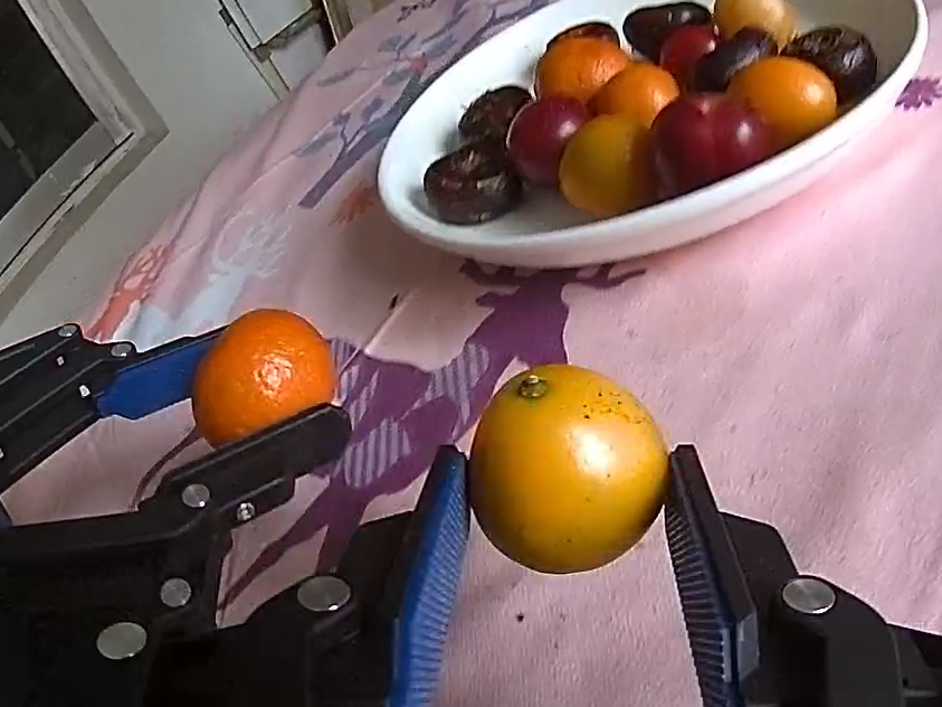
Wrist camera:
Input: The bowl at (717, 208) won't move. To reach it, does the smoother yellow-orange fruit at (568, 467) go up or down in the image?
Output: up
Input: Does the smoother yellow-orange fruit at (568, 467) measure more than 60 mm in width? True or false?
Output: False.
Input: Compared with the smoother yellow-orange fruit at (568, 467), is the bowl at (717, 208) farther from the camera or closer to it?
Output: farther
Input: If the robot picked up the bowl at (717, 208), would it need to carry it left or right to reach the smoother yellow-orange fruit at (568, 467)?
Output: left
